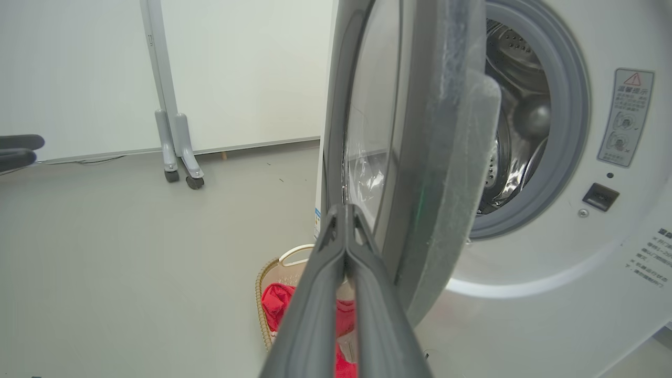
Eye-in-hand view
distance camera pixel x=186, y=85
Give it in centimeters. 94.8 cm
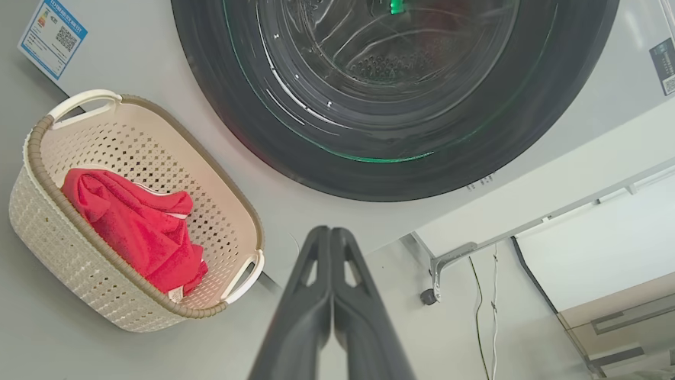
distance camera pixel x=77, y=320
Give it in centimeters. 44.3 cm
